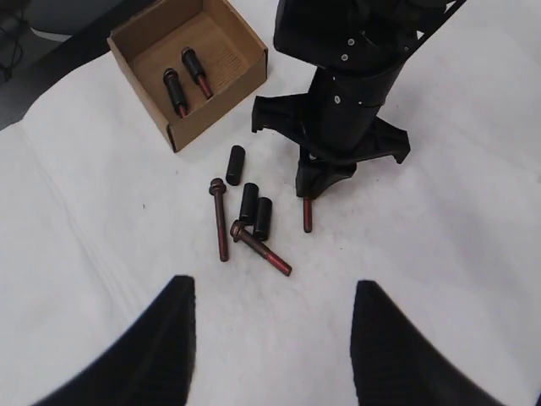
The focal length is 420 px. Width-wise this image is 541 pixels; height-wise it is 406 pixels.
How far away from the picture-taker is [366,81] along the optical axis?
0.27 m

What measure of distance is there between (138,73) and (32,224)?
197mm

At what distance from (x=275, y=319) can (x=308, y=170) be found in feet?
0.41

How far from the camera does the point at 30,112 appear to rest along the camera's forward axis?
471 mm

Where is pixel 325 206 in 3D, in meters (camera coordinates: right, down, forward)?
(0.051, 0.020, 0.393)

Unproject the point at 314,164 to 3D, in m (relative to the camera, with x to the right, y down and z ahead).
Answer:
(0.036, -0.017, 0.347)

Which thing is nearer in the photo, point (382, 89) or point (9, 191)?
point (382, 89)

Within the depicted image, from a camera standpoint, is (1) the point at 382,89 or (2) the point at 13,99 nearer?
(1) the point at 382,89

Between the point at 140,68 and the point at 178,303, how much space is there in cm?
43.3

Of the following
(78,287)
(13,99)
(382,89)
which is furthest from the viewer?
(13,99)

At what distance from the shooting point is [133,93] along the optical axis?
0.48m

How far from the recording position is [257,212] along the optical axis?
0.38 meters

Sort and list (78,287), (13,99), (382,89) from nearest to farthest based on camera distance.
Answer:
(382,89)
(78,287)
(13,99)

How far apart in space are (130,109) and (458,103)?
1.168 feet

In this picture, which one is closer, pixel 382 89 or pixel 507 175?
pixel 382 89

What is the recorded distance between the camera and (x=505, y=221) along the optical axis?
1.247ft

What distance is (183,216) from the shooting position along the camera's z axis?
0.40m

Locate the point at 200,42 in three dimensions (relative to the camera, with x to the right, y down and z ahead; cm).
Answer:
(-8.3, -16.9, 49.7)

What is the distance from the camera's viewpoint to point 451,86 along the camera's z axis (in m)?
0.46

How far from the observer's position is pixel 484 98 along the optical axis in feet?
1.48

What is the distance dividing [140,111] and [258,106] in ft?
0.64

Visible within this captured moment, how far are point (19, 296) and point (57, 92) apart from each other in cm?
23.5

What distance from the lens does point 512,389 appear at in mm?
313
